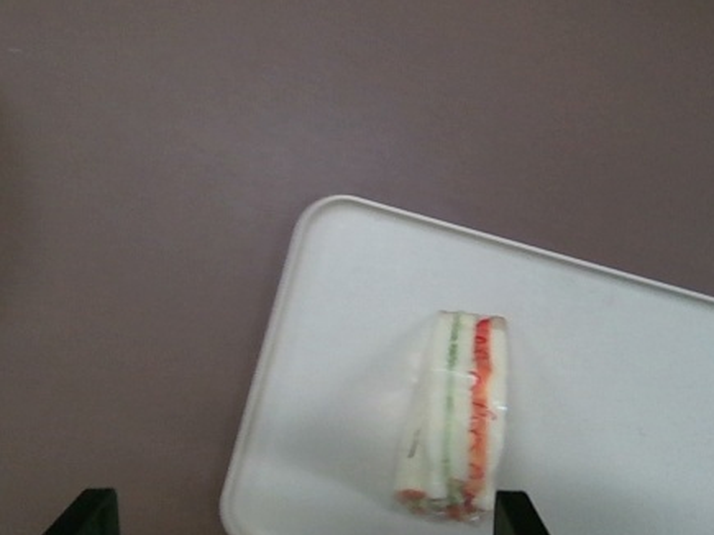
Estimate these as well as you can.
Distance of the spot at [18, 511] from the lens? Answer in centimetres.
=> 46.5 centimetres
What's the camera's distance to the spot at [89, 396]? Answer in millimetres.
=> 466 millimetres
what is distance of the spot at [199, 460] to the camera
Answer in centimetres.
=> 46.2 centimetres
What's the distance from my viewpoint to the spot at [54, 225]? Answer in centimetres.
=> 47.1 centimetres
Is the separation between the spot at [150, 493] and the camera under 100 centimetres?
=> yes
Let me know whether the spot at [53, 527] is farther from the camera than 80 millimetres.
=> yes
